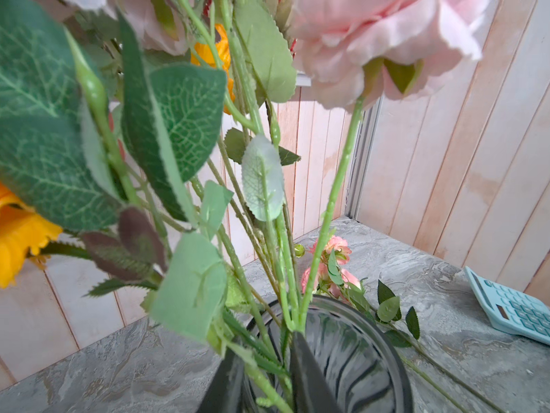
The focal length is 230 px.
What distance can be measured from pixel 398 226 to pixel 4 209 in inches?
31.67

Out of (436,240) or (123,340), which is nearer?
(123,340)

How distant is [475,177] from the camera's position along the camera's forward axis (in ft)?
1.868

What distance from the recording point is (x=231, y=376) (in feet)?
0.225

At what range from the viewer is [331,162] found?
67.1cm

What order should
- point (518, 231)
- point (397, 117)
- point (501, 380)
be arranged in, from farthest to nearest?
point (397, 117) → point (518, 231) → point (501, 380)

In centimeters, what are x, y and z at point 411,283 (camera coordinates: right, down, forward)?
(29.5, 15.6, 50.5)

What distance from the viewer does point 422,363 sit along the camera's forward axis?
0.356 m

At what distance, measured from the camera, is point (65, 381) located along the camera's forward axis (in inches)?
11.87

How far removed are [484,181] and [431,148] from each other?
5.25 inches

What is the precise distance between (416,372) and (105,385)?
1.447 ft

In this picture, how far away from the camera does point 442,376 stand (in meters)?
0.341

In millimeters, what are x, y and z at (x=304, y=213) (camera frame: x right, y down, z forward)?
(81, 19, 648)

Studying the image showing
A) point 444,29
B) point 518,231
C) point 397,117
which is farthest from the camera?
point 397,117

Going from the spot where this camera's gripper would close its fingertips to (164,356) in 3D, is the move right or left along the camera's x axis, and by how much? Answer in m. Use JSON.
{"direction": "left", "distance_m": 0.164}

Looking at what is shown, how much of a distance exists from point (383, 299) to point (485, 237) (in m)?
0.369

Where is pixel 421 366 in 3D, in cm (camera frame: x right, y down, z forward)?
(22.3, 22.7, 35.3)

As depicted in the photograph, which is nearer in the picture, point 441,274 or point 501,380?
point 501,380

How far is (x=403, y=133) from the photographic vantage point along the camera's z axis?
65.4 cm

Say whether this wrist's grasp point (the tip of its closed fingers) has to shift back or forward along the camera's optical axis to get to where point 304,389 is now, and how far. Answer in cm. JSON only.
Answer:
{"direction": "back", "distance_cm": 2.9}

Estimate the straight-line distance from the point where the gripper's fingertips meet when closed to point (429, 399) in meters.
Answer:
0.362

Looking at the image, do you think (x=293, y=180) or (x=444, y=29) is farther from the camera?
(x=293, y=180)

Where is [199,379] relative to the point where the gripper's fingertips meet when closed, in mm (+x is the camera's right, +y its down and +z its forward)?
(-103, 175, 223)

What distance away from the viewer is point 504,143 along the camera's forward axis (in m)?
0.523

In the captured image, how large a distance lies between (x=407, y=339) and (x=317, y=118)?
463mm

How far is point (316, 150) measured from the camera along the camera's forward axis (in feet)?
2.003

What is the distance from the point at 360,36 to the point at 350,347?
0.513 ft
